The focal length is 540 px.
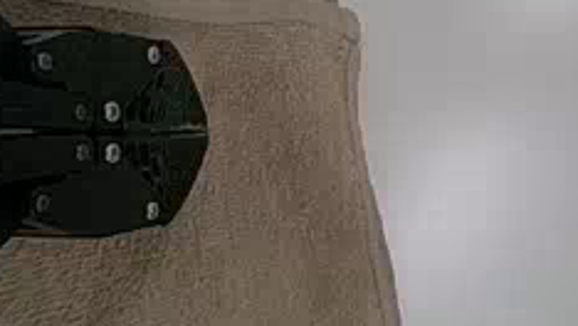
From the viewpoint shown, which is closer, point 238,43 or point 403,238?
point 238,43

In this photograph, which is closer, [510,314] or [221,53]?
[221,53]

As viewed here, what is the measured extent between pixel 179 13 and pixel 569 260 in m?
0.33

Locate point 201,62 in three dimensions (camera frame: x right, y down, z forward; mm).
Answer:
(-37, -44, 240)

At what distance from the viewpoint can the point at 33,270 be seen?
0.676 feet

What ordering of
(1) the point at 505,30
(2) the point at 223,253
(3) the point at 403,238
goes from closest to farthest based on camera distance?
(2) the point at 223,253, (3) the point at 403,238, (1) the point at 505,30

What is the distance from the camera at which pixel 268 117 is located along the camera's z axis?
25.2 cm

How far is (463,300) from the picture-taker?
12.97 inches

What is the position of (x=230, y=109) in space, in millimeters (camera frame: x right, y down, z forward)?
(-24, -24, 245)

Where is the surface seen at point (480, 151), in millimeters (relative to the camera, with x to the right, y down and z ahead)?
(131, -7, 352)

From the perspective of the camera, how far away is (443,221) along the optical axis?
329mm

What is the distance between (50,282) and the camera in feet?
0.68

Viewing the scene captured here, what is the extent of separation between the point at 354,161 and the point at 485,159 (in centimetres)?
13.2

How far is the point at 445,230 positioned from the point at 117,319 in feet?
0.64

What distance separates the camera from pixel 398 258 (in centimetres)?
30.9

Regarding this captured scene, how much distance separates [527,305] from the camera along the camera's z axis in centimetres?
35.8

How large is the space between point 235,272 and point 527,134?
253mm

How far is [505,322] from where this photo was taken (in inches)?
13.59

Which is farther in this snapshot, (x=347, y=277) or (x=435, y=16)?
(x=435, y=16)

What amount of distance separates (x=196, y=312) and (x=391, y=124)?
15.3cm

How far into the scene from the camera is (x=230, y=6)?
9.68 inches

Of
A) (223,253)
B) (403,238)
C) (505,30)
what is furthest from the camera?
(505,30)

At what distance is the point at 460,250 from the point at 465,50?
13.7 centimetres
